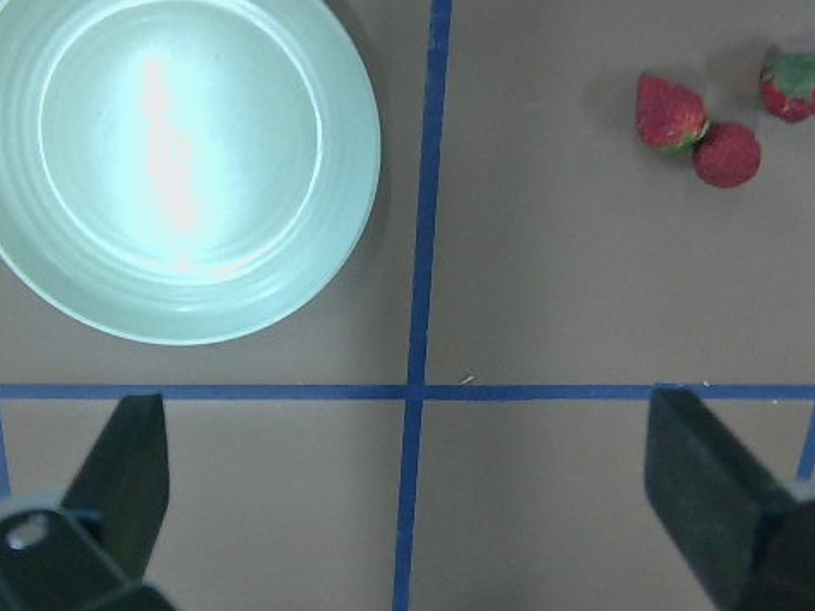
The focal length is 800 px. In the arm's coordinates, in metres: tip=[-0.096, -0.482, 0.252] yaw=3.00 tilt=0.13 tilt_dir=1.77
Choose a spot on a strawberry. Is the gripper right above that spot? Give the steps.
Strawberry: at (797, 79)
Going straight down, the gripper lands at: (360, 135)
Error right in the image ≈ 0.205 m
Error up in the image ≈ 0.022 m
Image right, in the arm's axes = (cos(yaw), sin(yaw)) = (cos(3.00), sin(3.00)) = (-0.990, 0.141)
Image up, in the arm's axes = (-sin(yaw), cos(yaw)) = (-0.141, -0.990)
Move = error right × image right + error up × image up = 0.205 × (-0.990, 0.141) + 0.022 × (-0.141, -0.990) = (-0.206, 0.007) m
Goal = tip + move = (-0.096, -0.482) + (-0.206, 0.007) = (-0.302, -0.475) m
Length of the move = √((-0.206)² + 0.007²) = 0.206 m
Lined up (within 0.02 m)? 0.206 ≥ 0.02, so no
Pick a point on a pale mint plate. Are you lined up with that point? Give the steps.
Pale mint plate: at (168, 122)
Going straight down, the gripper lands at: (360, 135)
Error right in the image ≈ -0.092 m
Error up in the image ≈ 0.007 m
Image right, in the arm's axes = (cos(yaw), sin(yaw)) = (cos(3.00), sin(3.00)) = (-0.990, 0.141)
Image up, in the arm's axes = (-sin(yaw), cos(yaw)) = (-0.141, -0.990)
Move = error right × image right + error up × image up = -0.092 × (-0.990, 0.141) + 0.007 × (-0.141, -0.990) = (0.090, -0.020) m
Goal = tip + move = (-0.096, -0.482) + (0.090, -0.020) = (-0.006, -0.502) m
Length of the move = √(0.090² + (-0.020)²) = 0.092 m
Lined up (within 0.02 m)? 0.092 ≥ 0.02, so no
